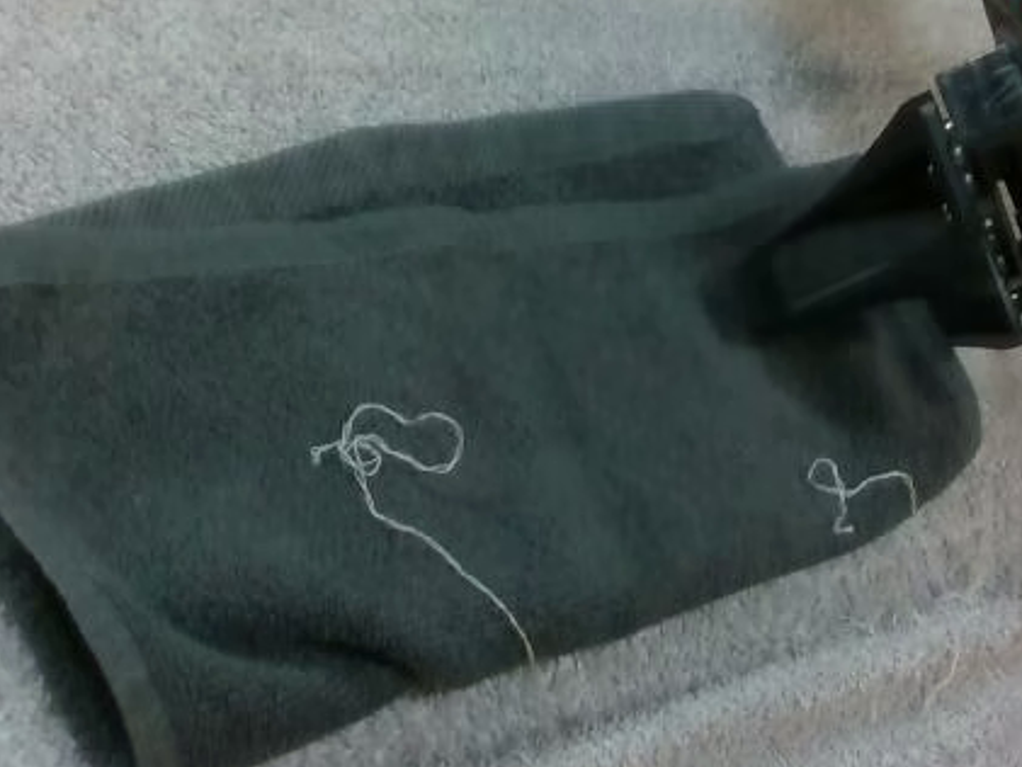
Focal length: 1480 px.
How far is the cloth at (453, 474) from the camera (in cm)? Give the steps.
Physical span ≈ 13.2 cm
Endpoints: (335, 138), (519, 660)
Apparent span = sqrt((519 - 335)^2 + (660 - 138)^2) = 553 px
Distance = focal length * physical span / apparent span = 1480 * 13.2 / 553 = 35.3 cm
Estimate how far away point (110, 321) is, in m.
0.30
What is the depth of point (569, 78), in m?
0.41
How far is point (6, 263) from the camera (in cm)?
29.4
